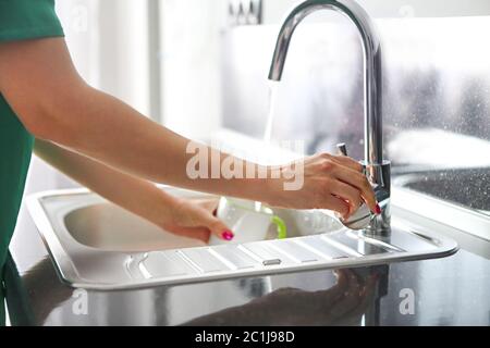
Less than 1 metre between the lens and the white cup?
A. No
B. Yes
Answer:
A. No
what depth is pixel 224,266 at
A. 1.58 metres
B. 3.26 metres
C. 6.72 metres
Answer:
A. 1.58 metres
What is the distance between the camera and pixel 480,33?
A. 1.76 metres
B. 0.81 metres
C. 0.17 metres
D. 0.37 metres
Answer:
A. 1.76 metres
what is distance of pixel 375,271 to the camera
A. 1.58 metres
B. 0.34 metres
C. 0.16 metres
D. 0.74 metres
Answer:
A. 1.58 metres
